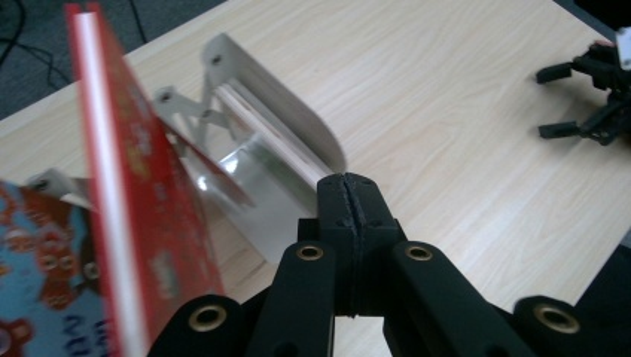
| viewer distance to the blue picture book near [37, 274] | 180 mm |
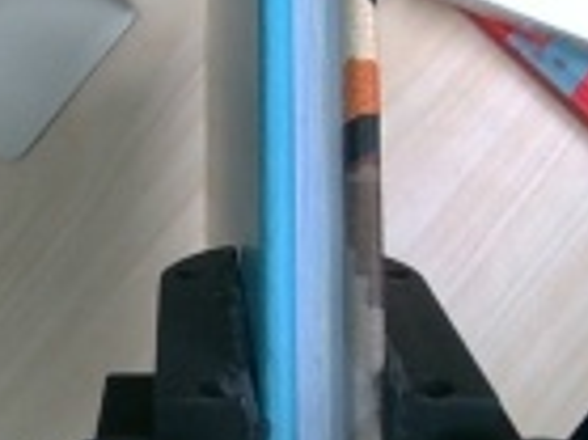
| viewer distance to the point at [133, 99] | 381 mm |
